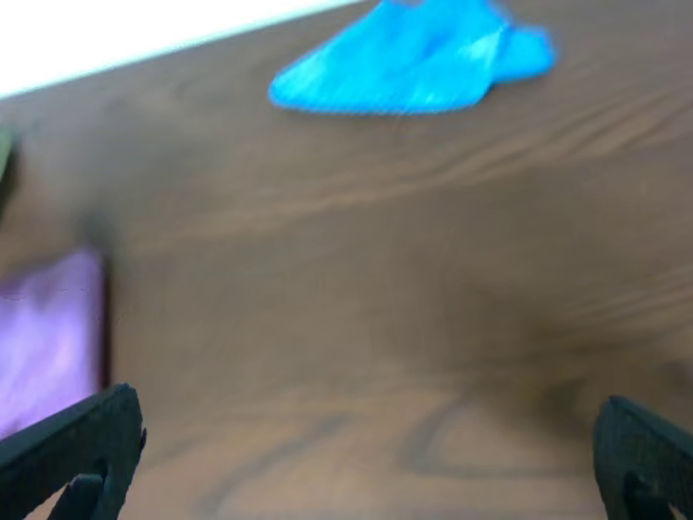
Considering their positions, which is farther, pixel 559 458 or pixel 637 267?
pixel 637 267

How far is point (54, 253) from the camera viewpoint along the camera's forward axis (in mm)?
473

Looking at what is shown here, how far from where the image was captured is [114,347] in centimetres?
39.3

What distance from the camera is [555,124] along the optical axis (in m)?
0.412

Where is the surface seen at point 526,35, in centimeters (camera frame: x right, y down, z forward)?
(18.3, -22.8, 46.5)

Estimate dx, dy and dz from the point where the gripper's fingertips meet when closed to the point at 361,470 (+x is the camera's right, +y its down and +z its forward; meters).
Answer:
(0.006, 0.099, 0.202)

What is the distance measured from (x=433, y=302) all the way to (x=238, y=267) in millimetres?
171

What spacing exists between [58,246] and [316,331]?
11.76 inches

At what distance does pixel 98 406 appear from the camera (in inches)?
3.29

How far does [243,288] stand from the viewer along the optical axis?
39.5 centimetres

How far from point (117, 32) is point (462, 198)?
0.537 metres

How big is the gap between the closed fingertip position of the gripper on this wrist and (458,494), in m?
0.219

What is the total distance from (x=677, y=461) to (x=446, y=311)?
273 millimetres

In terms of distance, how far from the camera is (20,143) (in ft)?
1.955

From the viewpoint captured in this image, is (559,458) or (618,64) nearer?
(559,458)

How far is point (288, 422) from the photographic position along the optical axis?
324 millimetres

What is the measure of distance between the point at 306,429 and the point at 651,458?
26.9 centimetres

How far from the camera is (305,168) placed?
0.456 metres

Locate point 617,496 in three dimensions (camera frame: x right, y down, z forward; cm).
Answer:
(5.1, 4.4, 8.5)

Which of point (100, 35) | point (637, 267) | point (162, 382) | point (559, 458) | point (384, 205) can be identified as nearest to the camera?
point (559, 458)

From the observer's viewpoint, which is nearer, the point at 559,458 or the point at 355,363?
the point at 559,458

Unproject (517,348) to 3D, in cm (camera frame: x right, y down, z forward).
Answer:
(11.6, 6.0, 31.3)

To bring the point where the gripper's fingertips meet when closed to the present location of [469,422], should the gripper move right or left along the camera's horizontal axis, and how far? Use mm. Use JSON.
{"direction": "right", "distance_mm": 76}

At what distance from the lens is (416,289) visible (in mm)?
357

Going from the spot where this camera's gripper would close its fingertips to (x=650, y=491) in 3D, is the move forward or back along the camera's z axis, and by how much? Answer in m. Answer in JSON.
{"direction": "back", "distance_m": 0.017}

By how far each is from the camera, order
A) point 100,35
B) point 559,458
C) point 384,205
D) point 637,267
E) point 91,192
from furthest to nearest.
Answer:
point 100,35 → point 91,192 → point 384,205 → point 637,267 → point 559,458

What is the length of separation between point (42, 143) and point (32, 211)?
11.9 centimetres
